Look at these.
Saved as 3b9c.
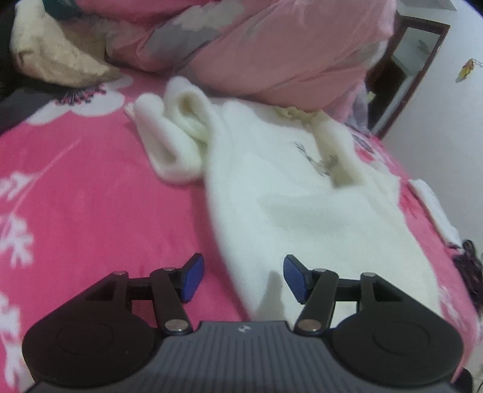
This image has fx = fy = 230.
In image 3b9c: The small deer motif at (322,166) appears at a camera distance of 38.6 centimetres.
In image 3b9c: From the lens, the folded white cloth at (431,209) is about 58.6 centimetres away.
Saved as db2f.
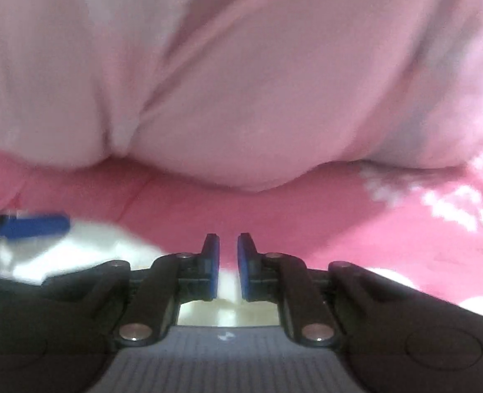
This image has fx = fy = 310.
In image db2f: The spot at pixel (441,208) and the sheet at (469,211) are 2.7 centimetres apart.
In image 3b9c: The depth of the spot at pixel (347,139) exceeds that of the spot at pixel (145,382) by 40.5 centimetres.
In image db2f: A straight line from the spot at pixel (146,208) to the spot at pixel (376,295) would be 17.3 centimetres long.
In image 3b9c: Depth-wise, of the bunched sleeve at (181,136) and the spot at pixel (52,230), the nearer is the spot at pixel (52,230).
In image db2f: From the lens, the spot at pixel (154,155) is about 18.4 centimetres away.
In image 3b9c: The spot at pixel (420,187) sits 63.5 centimetres from the camera.
